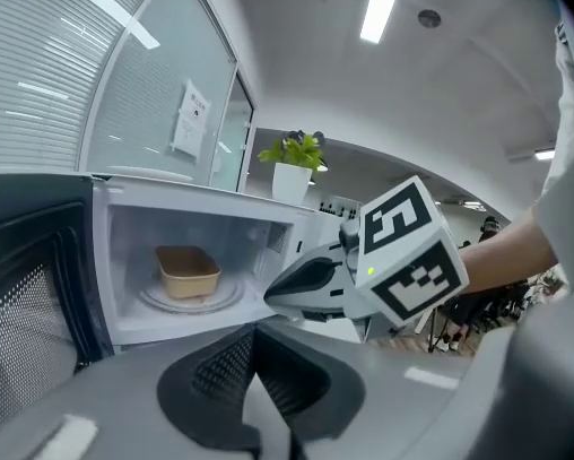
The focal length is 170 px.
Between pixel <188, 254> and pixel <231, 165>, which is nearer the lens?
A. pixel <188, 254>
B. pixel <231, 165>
A

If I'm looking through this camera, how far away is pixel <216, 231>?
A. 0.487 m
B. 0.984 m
A

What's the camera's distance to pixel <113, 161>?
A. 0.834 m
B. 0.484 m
B

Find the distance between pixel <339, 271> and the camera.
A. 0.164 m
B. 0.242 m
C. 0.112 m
A

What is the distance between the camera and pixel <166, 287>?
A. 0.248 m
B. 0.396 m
A

